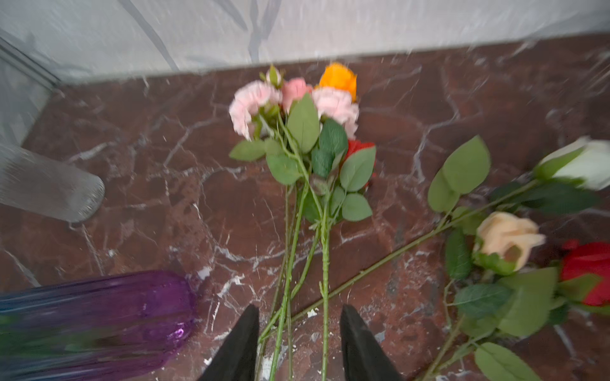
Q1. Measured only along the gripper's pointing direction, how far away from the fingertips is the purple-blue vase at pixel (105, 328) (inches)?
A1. 2.5

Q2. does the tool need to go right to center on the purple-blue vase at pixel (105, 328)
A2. no

